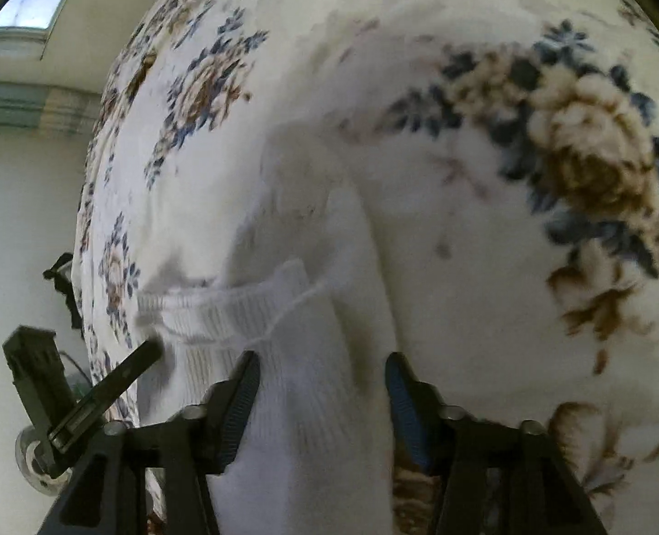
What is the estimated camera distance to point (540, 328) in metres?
0.12

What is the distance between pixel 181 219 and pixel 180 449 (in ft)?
0.92

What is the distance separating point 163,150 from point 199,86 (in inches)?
4.10

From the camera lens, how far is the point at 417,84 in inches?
5.88

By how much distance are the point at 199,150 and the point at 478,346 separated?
12.50 inches

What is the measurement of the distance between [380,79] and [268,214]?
0.425ft

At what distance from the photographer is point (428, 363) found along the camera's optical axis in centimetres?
14.5

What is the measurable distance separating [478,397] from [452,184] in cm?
12.0

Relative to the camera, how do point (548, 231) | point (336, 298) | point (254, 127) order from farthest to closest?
1. point (254, 127)
2. point (336, 298)
3. point (548, 231)

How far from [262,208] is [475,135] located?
6.25 inches

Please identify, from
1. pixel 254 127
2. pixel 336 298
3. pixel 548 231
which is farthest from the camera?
pixel 254 127

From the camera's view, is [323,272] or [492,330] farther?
[323,272]

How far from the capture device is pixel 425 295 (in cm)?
14.9

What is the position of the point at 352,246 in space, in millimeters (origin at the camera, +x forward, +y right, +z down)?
(167, 14, -12)

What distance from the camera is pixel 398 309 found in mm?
157

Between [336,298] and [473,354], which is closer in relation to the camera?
[473,354]

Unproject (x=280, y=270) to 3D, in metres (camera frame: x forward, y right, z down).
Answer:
(0.196, -0.035, 0.002)

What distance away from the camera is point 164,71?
1.237 feet

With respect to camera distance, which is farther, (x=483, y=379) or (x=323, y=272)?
(x=323, y=272)

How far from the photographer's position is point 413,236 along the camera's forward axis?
6.08 inches

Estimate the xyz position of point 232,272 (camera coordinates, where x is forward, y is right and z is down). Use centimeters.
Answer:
(22.2, -8.0, 0.4)

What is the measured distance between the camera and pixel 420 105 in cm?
14.9

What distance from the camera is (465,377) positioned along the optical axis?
0.439 feet
